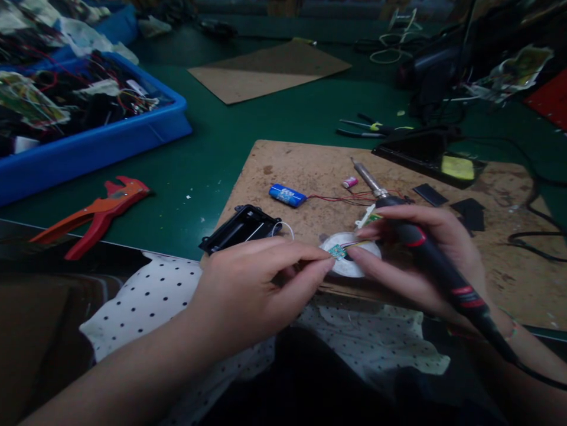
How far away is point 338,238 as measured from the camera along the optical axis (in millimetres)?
189

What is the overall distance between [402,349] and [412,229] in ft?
1.050

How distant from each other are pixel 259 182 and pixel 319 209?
114mm

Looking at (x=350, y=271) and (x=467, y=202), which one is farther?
(x=467, y=202)

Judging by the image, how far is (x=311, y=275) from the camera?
0.144 meters

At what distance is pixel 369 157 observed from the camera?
32.4 cm

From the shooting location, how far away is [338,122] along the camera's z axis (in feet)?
1.317

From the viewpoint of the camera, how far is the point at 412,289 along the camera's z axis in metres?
0.146

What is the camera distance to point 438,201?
10.83 inches

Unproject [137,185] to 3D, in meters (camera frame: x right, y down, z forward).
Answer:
(-0.240, -0.060, 0.301)

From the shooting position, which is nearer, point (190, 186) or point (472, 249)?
point (472, 249)

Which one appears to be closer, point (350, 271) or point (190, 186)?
point (350, 271)

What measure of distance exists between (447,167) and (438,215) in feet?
0.785

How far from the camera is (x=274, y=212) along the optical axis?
10.60 inches

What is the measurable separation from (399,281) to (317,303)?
0.944 ft

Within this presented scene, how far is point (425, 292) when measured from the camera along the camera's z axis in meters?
0.144

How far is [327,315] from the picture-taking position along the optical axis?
1.145 feet

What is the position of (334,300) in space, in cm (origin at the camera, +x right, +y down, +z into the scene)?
(10.4, 23.6, 36.8)

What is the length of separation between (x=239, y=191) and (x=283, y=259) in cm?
20.0

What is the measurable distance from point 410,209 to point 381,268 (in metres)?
0.069

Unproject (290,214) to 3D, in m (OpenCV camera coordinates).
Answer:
(0.010, 0.004, 0.267)
